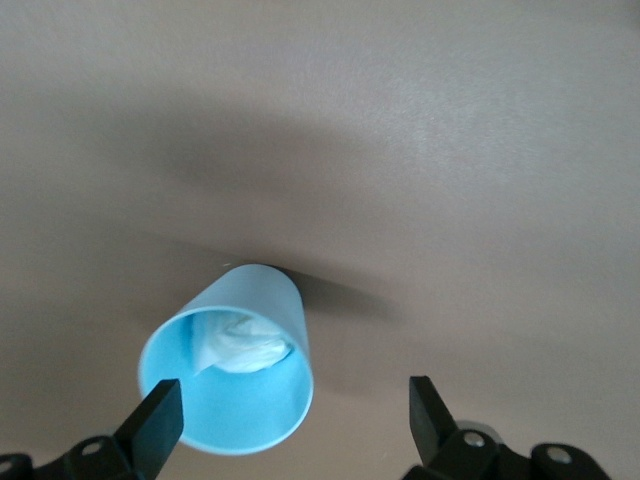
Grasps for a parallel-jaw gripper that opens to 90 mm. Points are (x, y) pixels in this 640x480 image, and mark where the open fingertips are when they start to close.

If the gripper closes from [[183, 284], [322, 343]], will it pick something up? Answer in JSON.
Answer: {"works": true}

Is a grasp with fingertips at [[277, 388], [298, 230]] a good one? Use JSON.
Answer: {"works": false, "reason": "finger_hits_object"}

